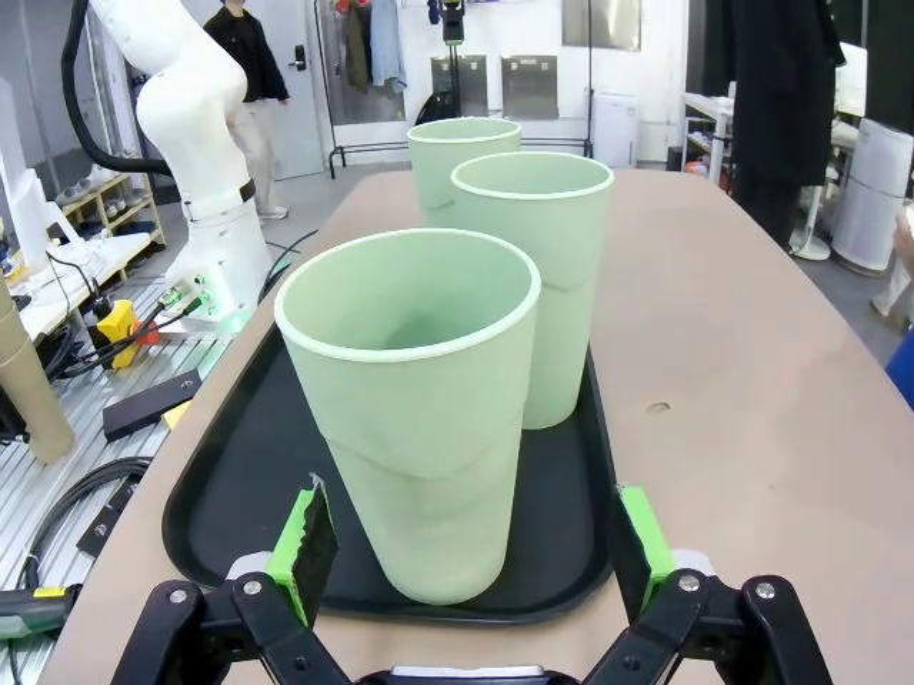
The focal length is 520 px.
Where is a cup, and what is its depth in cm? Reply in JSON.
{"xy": [407, 327], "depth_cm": 21.8}
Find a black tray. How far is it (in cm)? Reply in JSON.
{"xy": [243, 478], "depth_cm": 30.2}
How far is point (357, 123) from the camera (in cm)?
378.1
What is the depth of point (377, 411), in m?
0.145
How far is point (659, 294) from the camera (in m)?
0.461
